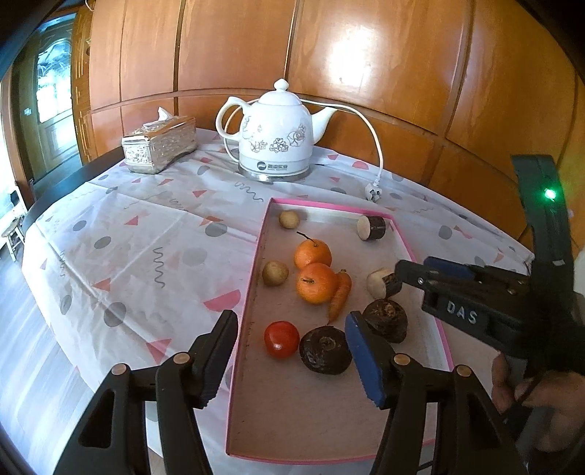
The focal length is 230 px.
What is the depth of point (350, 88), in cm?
38.3
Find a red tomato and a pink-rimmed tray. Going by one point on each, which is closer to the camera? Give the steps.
Red tomato: at (281, 338), depth ~ 16.5 cm
Pink-rimmed tray: at (252, 277), depth ~ 20.4 cm
Depths: 16.5 < 20.4
Closer: red tomato
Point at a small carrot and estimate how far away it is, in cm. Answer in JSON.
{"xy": [339, 294], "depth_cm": 21.2}
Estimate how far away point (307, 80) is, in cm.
40.3
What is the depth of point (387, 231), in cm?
31.5
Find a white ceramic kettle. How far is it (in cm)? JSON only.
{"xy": [276, 133], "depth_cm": 34.4}
